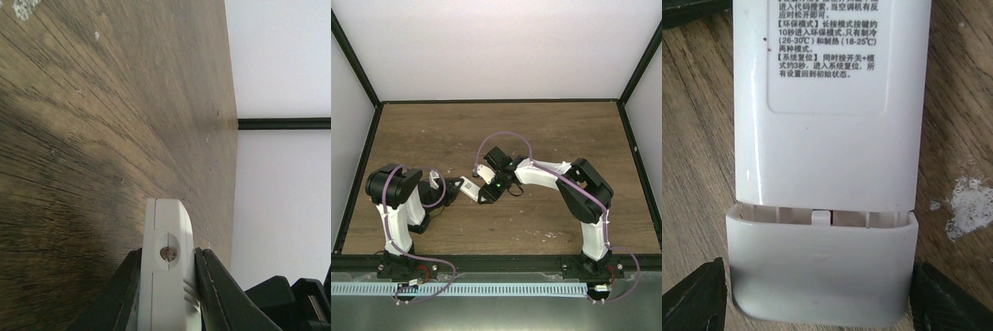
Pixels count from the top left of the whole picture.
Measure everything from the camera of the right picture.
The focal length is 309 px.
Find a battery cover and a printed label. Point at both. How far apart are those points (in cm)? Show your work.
Battery cover: pixel (822, 265), depth ≈ 8.6 cm
Printed label: pixel (826, 52), depth ≈ 7.9 cm
Difference across the image ≈ 5.7 cm
Depth difference = 8.6 - 7.9 = 0.7 cm
Total distance = sqrt(difference across the image^2 + depth difference^2) = sqrt(5.7^2 + 0.7^2) = 5.7 cm
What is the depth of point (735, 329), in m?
0.127
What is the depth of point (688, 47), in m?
0.133
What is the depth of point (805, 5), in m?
0.078
